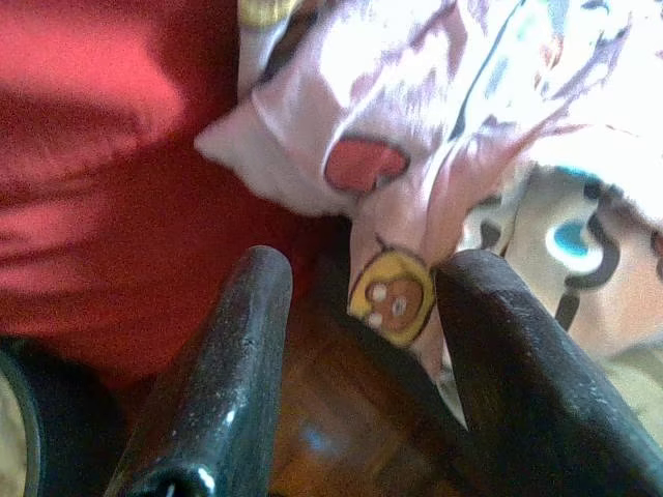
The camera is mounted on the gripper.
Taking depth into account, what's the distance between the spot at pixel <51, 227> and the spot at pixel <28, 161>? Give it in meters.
0.087 m.

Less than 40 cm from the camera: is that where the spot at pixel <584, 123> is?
Yes.

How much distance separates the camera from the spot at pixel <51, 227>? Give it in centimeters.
28.1 cm.

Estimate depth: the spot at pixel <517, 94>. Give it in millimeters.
273 mm.

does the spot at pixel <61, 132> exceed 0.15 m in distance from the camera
Yes.

